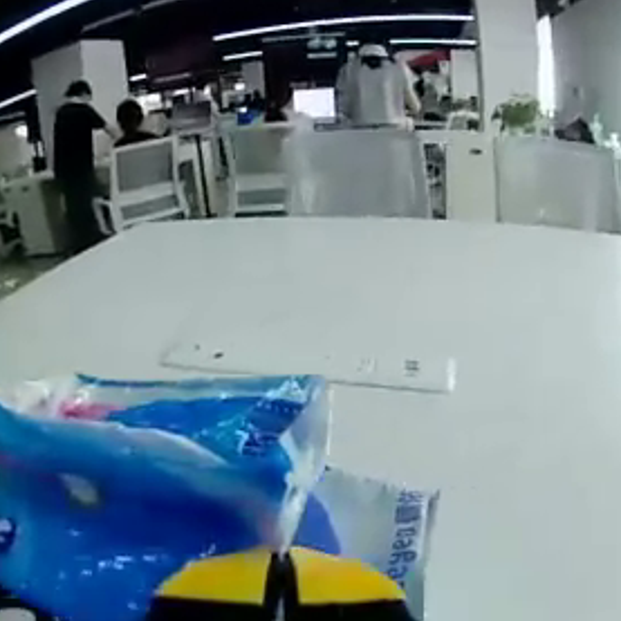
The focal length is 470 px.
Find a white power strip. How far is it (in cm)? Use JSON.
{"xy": [366, 371], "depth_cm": 44.2}
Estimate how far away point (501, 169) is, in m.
1.215
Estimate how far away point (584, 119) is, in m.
2.413
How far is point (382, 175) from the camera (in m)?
1.367
